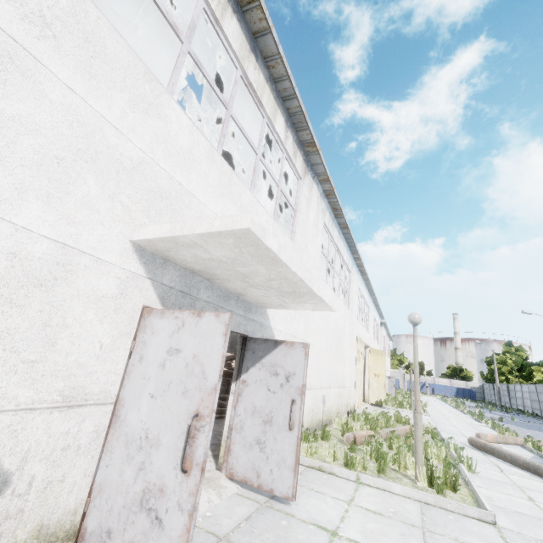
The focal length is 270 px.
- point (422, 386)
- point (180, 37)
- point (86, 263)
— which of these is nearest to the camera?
point (86, 263)

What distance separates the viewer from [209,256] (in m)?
3.03

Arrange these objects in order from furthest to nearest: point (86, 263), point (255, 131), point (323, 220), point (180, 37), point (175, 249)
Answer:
point (323, 220)
point (255, 131)
point (180, 37)
point (175, 249)
point (86, 263)

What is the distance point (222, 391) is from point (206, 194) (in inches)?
331

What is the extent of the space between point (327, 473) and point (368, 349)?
16.3 meters

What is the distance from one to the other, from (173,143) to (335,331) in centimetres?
947

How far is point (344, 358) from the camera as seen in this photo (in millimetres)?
12633

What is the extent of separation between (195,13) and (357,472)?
28.3ft

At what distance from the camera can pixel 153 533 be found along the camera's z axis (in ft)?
6.98

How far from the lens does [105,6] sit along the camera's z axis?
5555 mm

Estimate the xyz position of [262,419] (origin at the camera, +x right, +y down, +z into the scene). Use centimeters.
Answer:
(-14, 237, 435)

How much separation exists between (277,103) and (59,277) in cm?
604

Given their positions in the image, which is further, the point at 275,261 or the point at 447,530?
the point at 447,530

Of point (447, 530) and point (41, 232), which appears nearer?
point (41, 232)

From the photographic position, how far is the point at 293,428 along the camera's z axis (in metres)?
4.11

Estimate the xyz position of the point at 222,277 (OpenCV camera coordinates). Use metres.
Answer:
(-0.68, 0.09, 3.78)

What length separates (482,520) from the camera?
4.23m

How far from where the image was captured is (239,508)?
362 cm

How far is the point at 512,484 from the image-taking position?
20.6 ft

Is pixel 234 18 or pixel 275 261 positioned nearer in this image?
pixel 275 261

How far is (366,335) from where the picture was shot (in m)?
19.2

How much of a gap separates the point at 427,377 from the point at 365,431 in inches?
2590

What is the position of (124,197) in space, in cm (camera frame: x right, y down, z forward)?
(-156, -78, 287)
